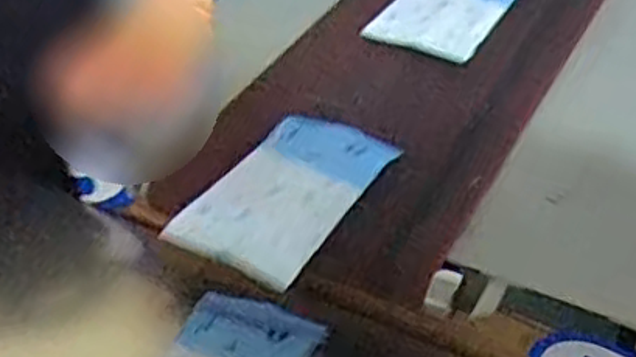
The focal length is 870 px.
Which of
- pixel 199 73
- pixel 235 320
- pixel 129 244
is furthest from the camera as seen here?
pixel 129 244

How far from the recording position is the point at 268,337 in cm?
55.7

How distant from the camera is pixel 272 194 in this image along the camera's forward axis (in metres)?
0.535

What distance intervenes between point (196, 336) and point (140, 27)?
0.750ft

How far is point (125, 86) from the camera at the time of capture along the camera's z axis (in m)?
0.648

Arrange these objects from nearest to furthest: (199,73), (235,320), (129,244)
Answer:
(235,320)
(199,73)
(129,244)

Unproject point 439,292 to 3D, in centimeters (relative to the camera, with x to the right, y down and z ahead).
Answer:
(7.1, 6.7, 50.6)

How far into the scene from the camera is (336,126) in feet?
1.977

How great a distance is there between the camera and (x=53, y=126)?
670 millimetres

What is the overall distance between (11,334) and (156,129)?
1.032 feet

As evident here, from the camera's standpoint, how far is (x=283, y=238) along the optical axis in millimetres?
506

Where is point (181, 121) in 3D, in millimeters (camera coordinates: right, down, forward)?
(-96, -41, 644)

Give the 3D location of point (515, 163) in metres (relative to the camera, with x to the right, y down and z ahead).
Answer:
(0.135, -0.010, 0.583)

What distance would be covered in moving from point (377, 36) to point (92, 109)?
21.5cm

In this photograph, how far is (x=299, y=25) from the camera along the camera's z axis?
1282 millimetres

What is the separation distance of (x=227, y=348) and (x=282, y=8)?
0.804 m

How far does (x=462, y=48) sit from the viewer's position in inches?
25.88

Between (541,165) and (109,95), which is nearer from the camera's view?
(541,165)

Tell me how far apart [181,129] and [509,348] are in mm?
281

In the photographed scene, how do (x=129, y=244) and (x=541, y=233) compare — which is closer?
(x=541, y=233)

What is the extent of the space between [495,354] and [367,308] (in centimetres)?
9.3

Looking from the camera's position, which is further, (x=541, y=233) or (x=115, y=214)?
(x=115, y=214)

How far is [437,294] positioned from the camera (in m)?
0.507
